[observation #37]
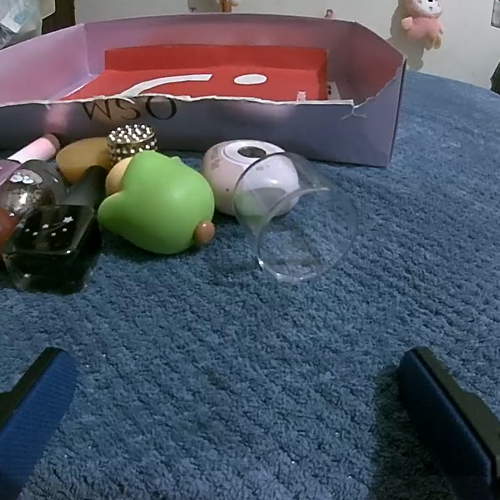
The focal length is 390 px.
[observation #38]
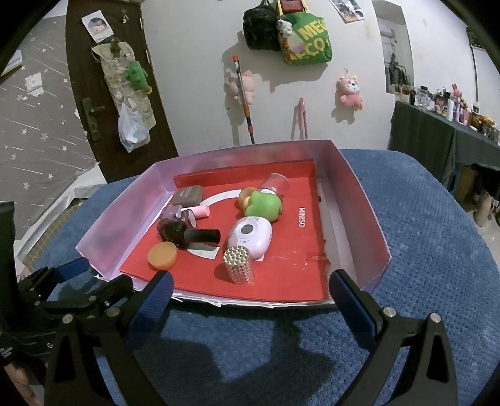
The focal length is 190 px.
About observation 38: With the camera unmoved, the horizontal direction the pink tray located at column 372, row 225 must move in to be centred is left.
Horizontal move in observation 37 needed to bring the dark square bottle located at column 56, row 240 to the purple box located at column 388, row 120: right.
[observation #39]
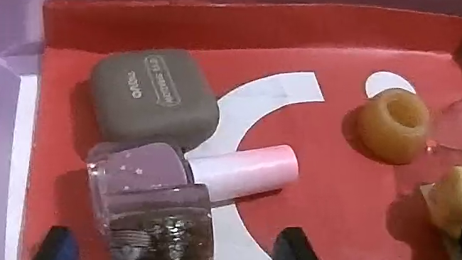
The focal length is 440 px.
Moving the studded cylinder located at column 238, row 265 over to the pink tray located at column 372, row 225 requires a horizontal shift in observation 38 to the right.
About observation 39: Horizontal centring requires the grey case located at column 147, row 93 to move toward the right.
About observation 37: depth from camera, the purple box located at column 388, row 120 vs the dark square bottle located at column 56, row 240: farther
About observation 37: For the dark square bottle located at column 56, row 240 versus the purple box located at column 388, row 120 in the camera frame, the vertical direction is down.
